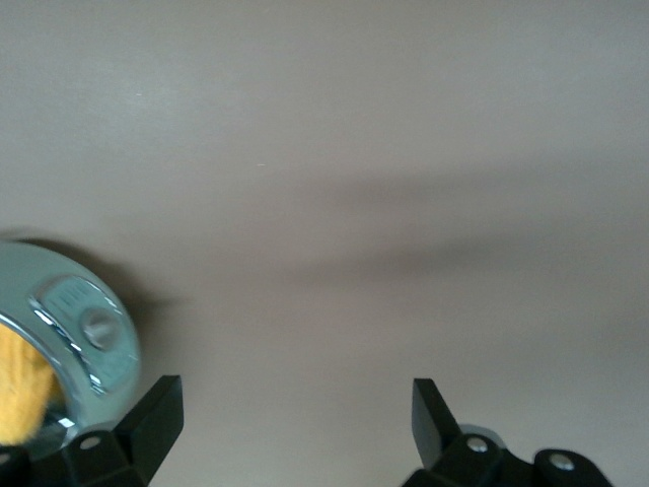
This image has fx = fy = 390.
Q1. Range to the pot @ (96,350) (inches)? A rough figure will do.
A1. About 14 in.

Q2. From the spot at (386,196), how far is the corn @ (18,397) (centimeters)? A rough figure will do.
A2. About 42 cm.

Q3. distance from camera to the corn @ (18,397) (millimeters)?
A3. About 379 mm.

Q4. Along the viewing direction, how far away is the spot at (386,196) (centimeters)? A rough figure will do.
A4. About 43 cm.

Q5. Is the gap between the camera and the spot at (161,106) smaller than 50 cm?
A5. Yes.

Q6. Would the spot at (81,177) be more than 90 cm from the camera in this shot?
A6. No.

